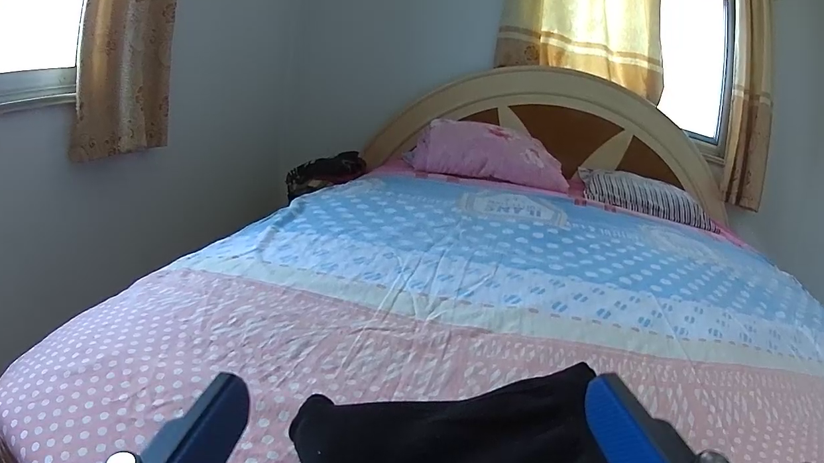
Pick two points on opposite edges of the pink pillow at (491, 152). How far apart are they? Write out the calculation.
Physical size ~ 57.2 cm
Edges: (418, 142), (559, 162)
Size in pixels = sqrt((559 - 418)**2 + (162 - 142)**2) = 142 px
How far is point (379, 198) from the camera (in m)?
1.110
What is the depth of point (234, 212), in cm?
177.8
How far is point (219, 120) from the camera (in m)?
1.532
